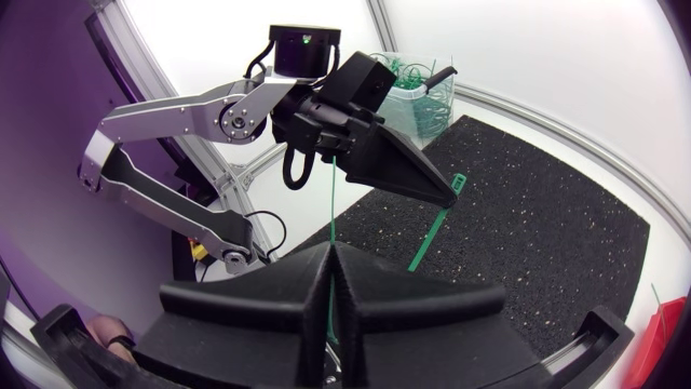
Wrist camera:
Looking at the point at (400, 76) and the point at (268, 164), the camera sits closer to the point at (400, 76).
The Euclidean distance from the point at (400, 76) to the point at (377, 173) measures 53 cm.
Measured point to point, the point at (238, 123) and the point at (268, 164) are 55 cm apart.
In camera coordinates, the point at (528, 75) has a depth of 44 cm.
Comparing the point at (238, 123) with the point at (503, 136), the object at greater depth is the point at (503, 136).
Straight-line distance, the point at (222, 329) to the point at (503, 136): 63 cm.
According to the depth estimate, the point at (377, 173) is 19 cm from the camera.
